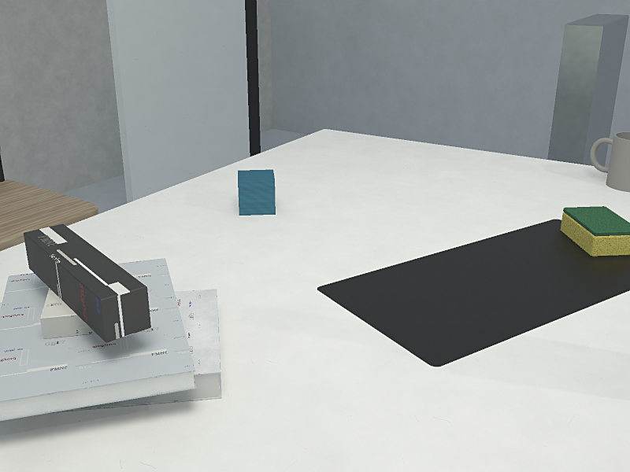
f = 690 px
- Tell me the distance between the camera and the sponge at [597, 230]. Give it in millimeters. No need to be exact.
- Depth: 898 millimetres.
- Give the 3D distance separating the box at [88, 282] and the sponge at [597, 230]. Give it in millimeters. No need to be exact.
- Roughly 640 millimetres.
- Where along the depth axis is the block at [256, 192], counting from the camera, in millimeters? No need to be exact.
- 1041 millimetres, roughly.
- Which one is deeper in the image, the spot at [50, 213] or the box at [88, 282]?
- It's the spot at [50, 213].
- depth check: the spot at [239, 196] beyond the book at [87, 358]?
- yep
